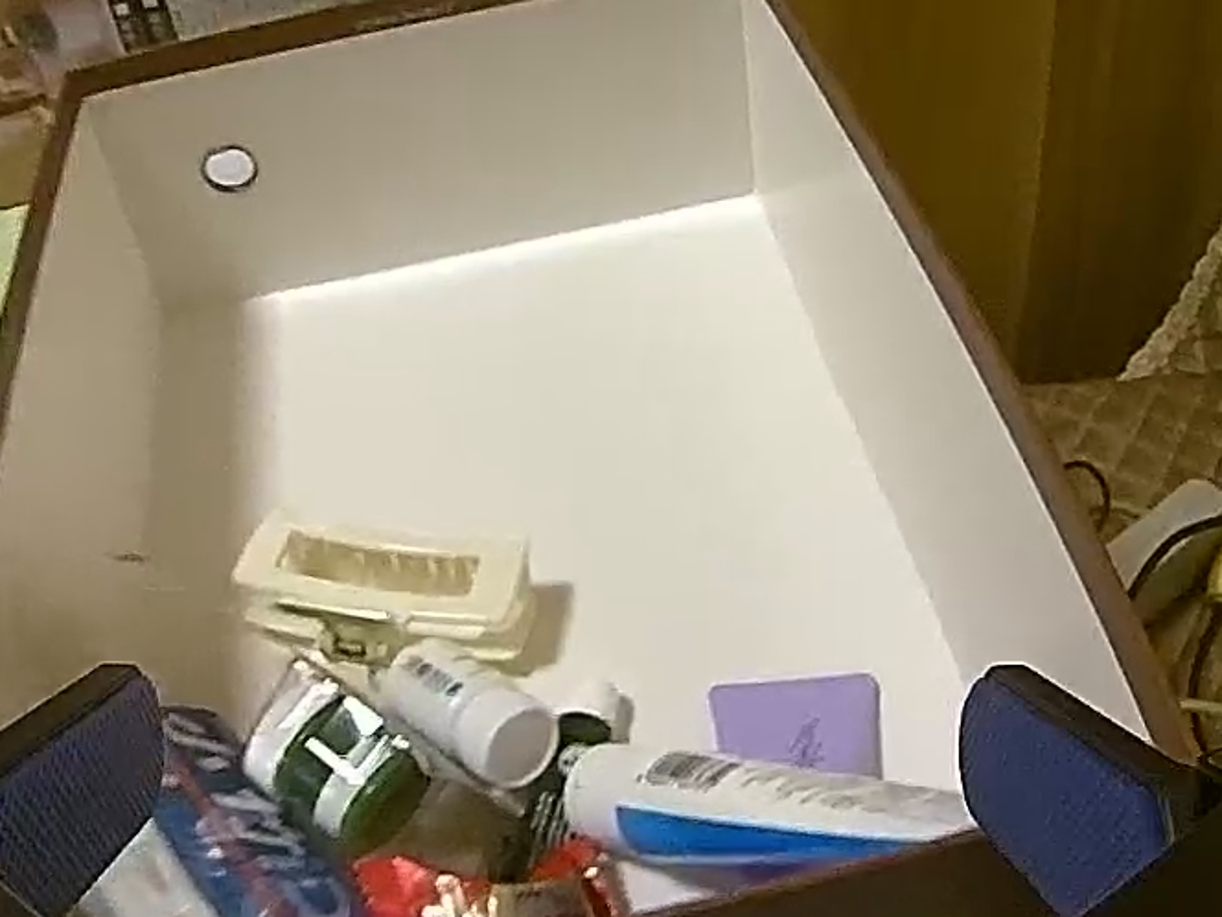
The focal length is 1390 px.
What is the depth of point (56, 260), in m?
0.414
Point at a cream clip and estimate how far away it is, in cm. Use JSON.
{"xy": [398, 580], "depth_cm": 40.0}
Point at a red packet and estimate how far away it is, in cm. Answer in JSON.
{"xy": [486, 899], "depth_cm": 29.2}
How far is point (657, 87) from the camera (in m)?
0.508
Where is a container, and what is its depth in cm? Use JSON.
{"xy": [367, 127], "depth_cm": 50.4}
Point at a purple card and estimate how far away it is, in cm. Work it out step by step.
Location: (801, 715)
Endpoints: (713, 728), (881, 724)
Apparent size = √((881 − 713)² + (728 − 724)²) = 168 px
True size ≈ 4.7 cm
Depth = focal length × true size ÷ apparent size = 1390 × 4.7 ÷ 168 = 38.9 cm
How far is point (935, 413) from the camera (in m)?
0.356
